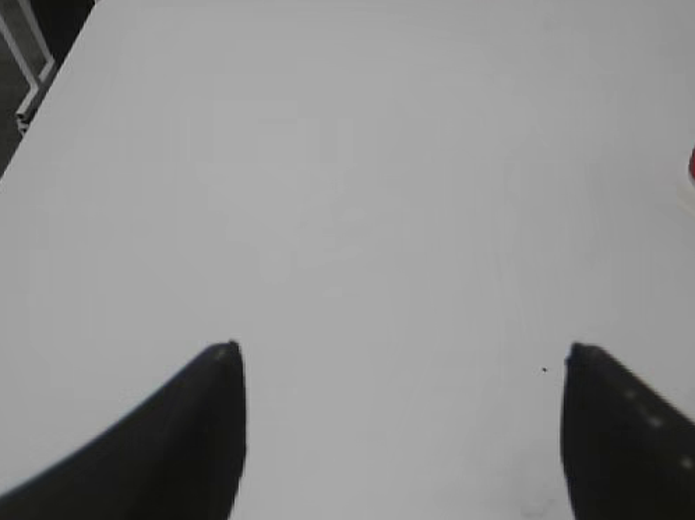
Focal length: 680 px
I need to know which of pixel [628, 17] and pixel [560, 233] is farther from the camera. Reply in plain English.
Answer:
Pixel [628, 17], I'd say.
What's the range from the camera to pixel [203, 151]? Reply in plain English.
Answer:
It's about 506 mm away.
Tell me if pixel [531, 292] is nearer to the camera than 960 mm. Yes or no?
Answer:
yes
Depth order question: does pixel [497, 413] come after pixel [84, 91] going away from the camera? Yes or no?
Answer:
no
Give an estimate of the distance between pixel [497, 413] and pixel [560, 233]. Reply in plain English.
Answer:
Best guess: 129 mm.
Is distance camera to pixel [277, 494] smaller than 200 mm? Yes or no?
Answer:
no
